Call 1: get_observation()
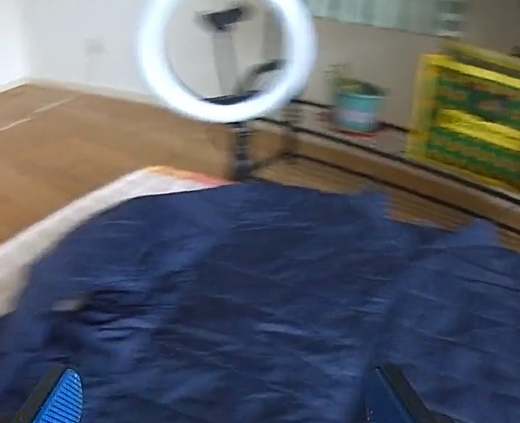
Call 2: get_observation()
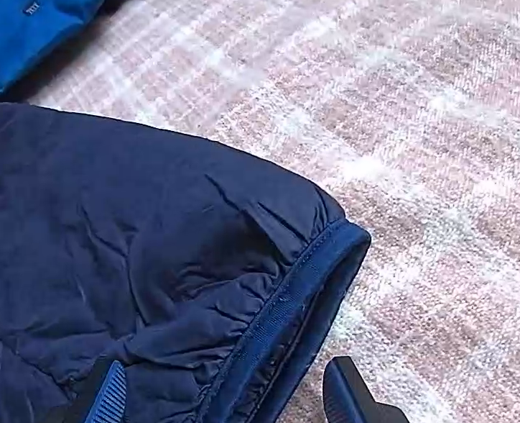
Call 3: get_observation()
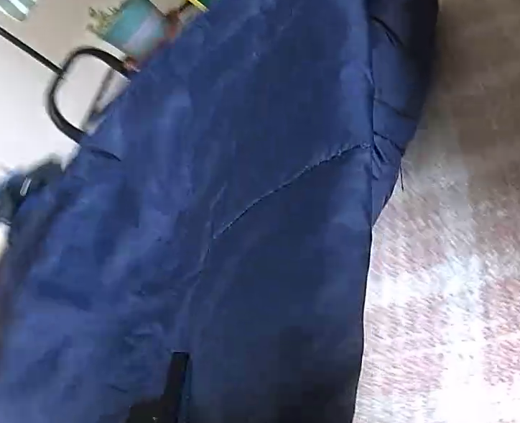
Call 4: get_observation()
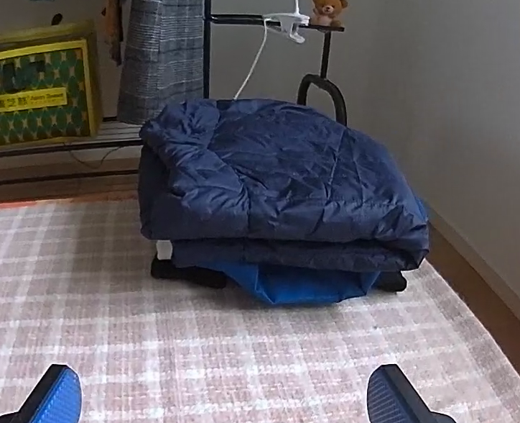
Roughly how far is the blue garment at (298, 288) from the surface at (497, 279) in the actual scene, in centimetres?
A straight line from the blue garment at (298, 288) to the surface at (497, 279) would be 89.4 cm long.

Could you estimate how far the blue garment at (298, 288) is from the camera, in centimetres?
The z-distance from the camera to the blue garment at (298, 288) is 40.7 cm.

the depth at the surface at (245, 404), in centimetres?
From the lens, the surface at (245, 404) is about 31.7 cm away.

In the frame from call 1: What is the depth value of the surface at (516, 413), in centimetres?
The range from the camera to the surface at (516, 413) is 30.0 cm.

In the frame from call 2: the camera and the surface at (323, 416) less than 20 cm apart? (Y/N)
Y

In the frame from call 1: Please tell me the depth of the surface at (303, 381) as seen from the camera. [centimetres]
The estimated depth of the surface at (303, 381) from the camera is 32.9 cm.

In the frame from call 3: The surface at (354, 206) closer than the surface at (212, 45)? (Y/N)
Y

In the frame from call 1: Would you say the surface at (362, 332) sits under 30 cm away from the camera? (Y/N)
N

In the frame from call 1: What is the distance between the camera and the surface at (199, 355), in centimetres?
The surface at (199, 355) has a depth from the camera of 36.0 cm.

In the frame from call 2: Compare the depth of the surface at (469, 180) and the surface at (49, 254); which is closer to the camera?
In the comparison between the surface at (469, 180) and the surface at (49, 254), the closer to the camera is the surface at (469, 180).

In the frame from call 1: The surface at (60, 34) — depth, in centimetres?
Along the camera's viewing axis, the surface at (60, 34) is 195.0 cm out.

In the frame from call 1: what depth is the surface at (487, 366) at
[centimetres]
The surface at (487, 366) lies at roughly 35.2 cm from the camera.

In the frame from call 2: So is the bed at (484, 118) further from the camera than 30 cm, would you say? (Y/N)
N

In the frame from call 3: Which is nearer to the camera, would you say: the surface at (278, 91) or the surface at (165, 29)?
The nearer to the camera, of the surface at (278, 91) and the surface at (165, 29), is the surface at (278, 91).

